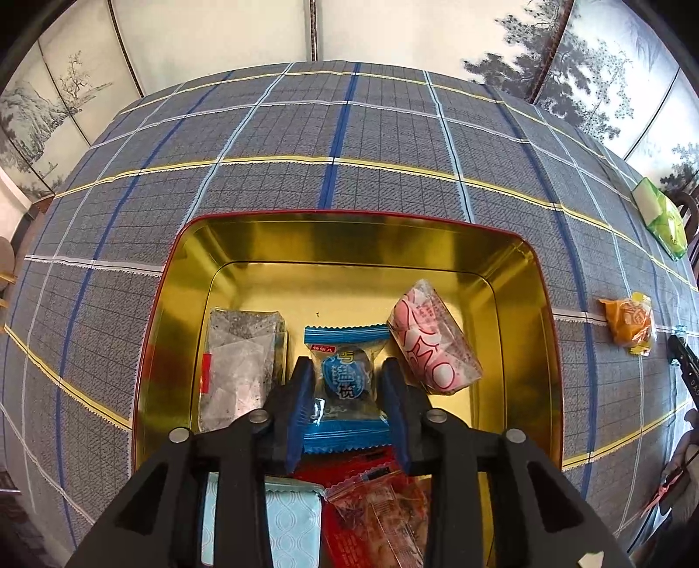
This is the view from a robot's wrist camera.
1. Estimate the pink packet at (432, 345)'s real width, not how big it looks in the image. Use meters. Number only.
0.028
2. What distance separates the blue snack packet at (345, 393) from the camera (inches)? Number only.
4.4
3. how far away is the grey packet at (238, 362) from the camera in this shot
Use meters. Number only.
0.107
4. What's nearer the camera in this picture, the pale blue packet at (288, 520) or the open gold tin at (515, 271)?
pale blue packet
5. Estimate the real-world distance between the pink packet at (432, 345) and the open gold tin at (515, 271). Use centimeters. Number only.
6.5
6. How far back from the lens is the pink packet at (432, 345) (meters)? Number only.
0.108
